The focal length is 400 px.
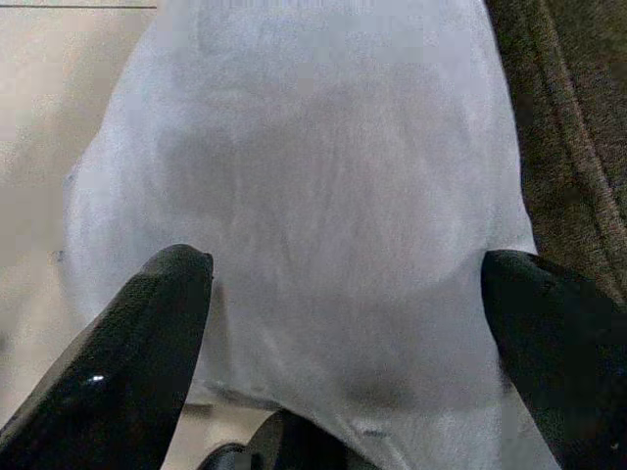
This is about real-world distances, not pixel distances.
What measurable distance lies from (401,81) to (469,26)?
2.6cm

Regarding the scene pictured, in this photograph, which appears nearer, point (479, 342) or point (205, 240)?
point (479, 342)

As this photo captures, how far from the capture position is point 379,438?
0.093 m

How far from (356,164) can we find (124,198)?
9.1cm

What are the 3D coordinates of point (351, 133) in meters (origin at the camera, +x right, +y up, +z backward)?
(0.009, 0.023, -0.094)

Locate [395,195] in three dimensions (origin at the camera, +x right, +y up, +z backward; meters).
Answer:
(0.019, 0.008, -0.091)

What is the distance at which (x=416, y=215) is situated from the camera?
0.091 metres

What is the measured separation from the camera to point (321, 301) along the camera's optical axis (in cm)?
9.7

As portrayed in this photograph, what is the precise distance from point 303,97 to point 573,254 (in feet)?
0.286

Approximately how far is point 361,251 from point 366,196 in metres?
0.013

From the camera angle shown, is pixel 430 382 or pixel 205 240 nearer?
pixel 430 382

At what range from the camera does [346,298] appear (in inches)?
3.72

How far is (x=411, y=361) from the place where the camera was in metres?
0.093

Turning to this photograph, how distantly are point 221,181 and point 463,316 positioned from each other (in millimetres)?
71

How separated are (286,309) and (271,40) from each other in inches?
2.78

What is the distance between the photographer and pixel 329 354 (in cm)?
9.8

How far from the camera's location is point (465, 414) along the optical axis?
0.092m

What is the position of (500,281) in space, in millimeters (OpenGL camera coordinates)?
(42, -11, -90)

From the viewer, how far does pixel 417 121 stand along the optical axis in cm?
9.2

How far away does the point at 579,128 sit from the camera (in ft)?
0.352
